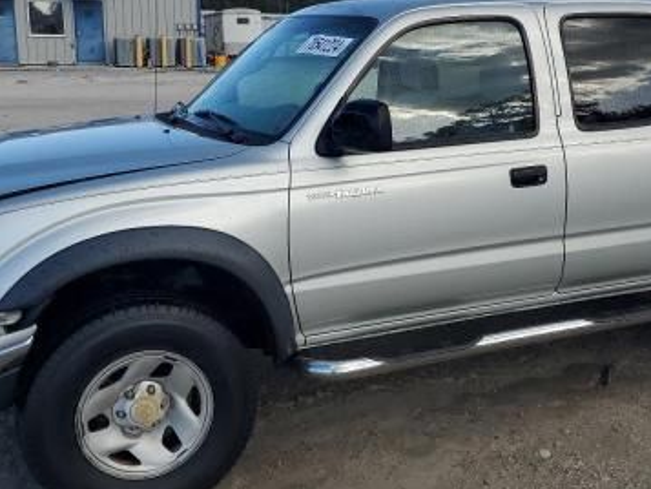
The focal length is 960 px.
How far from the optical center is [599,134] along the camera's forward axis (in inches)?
166

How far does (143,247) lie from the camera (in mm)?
3442

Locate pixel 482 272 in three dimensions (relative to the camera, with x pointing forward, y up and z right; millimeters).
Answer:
(4054, -120, 668)

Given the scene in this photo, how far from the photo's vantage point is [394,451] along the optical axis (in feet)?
13.6

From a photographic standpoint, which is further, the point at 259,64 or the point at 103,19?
the point at 103,19

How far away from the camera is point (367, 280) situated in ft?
12.6

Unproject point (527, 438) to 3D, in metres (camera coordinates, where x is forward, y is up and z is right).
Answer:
(4.21, -0.87, 0.90)

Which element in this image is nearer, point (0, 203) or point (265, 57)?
point (0, 203)

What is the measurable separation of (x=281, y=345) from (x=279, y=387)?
112cm

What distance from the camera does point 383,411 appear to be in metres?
4.56

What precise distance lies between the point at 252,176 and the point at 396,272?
72 centimetres

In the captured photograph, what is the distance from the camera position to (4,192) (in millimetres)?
3480

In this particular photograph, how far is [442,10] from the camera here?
405 centimetres

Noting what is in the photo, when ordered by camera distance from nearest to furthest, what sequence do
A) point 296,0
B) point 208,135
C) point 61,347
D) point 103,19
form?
1. point 61,347
2. point 208,135
3. point 103,19
4. point 296,0

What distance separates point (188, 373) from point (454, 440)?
1289 mm

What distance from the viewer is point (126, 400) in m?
3.57

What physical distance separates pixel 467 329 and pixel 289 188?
1164 millimetres

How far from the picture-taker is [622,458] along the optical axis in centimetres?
401

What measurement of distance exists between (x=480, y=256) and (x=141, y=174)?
1.43m

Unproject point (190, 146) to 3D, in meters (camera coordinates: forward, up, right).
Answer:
(3.85, 0.38, -0.53)

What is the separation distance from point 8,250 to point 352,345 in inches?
56.0

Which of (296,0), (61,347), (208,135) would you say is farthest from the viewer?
(296,0)

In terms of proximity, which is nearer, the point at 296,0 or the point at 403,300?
the point at 403,300
